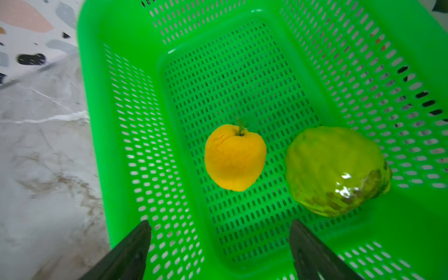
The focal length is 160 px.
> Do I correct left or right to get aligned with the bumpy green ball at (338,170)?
right
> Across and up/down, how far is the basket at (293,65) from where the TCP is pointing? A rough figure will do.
right 0.10 m, then up 0.07 m
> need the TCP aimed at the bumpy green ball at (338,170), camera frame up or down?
up
